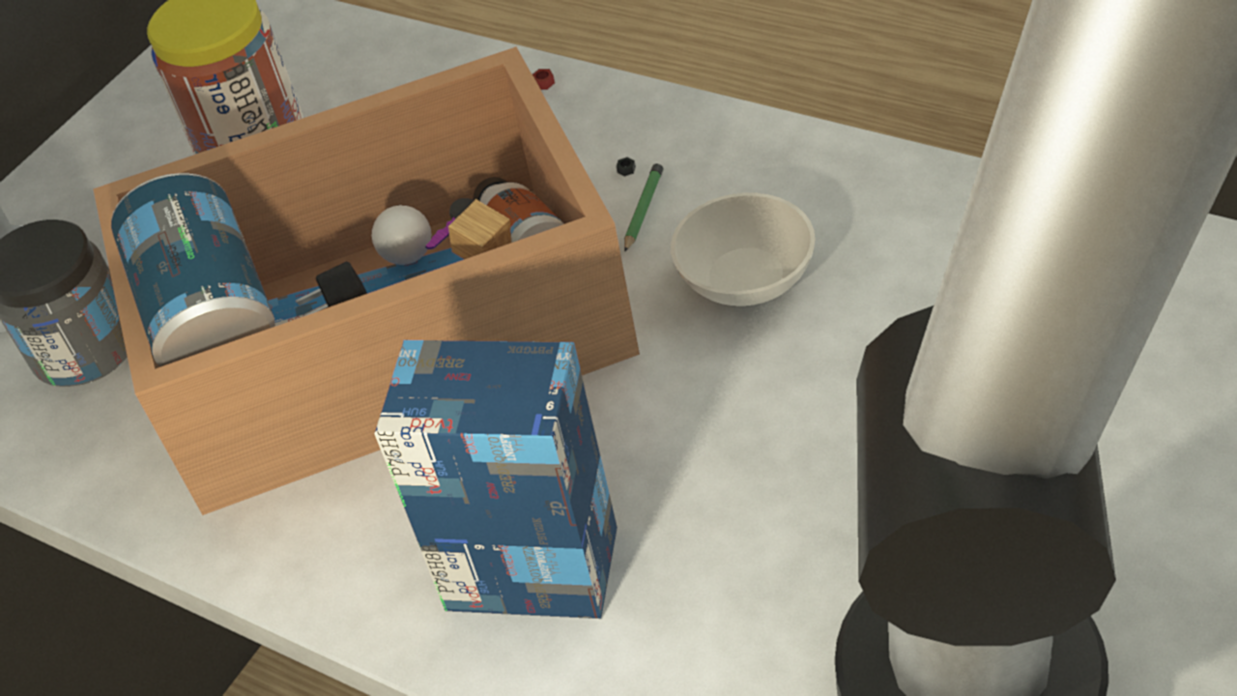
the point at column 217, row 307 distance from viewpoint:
93.4 centimeters
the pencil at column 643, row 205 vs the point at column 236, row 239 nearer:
The point at column 236, row 239
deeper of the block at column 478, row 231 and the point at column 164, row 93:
The point at column 164, row 93
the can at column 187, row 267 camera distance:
94.4 centimeters
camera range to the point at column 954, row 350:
63.3 centimeters
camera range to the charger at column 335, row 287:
103.0 centimeters
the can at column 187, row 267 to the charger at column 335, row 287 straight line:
11.2 centimeters
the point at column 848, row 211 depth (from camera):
112.5 centimeters
